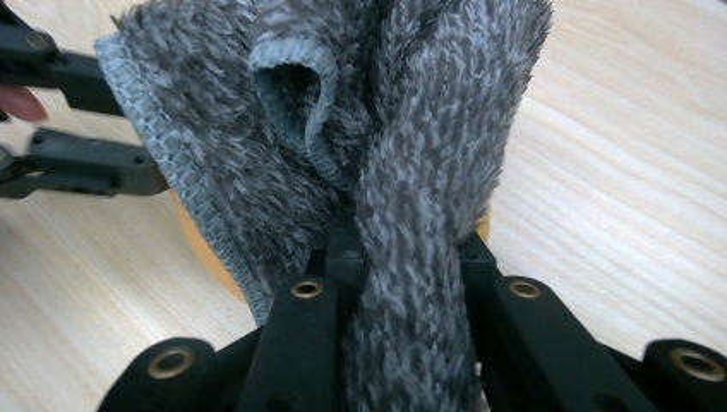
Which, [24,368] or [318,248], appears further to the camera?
[24,368]

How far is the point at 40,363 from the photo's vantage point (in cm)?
18.6

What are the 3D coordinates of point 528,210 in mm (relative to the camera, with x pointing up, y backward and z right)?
(-2, -196, 87)

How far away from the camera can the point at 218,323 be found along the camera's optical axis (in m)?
0.187

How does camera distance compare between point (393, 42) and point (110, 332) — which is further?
point (110, 332)

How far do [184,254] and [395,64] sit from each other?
0.164m

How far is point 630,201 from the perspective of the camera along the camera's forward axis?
0.636 feet

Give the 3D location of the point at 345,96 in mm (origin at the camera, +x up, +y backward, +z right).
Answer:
(26, -89, -4)

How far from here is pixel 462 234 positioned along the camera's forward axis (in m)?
0.082

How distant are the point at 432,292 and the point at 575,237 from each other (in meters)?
0.153

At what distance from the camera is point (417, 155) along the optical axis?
0.258ft

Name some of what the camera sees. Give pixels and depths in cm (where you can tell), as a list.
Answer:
- orange plush [201, 246]
- grey cloth [343, 162]: 9.5 cm

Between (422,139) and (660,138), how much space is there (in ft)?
0.651

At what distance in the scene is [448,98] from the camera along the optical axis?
79 mm

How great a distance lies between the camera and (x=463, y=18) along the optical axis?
0.081 m

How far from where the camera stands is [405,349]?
0.067m

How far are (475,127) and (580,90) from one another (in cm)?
17.8
